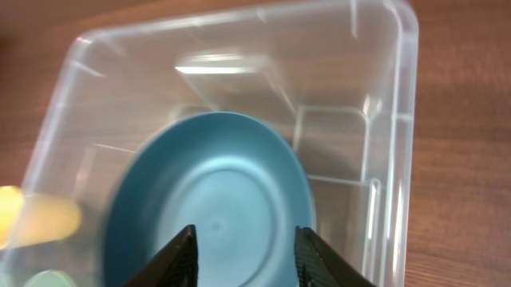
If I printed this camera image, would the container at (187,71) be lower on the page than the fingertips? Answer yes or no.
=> no
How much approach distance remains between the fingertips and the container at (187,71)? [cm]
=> 17.1 cm
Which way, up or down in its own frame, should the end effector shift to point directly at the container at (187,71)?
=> up
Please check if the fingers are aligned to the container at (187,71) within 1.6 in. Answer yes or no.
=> no
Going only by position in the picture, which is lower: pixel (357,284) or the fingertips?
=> pixel (357,284)
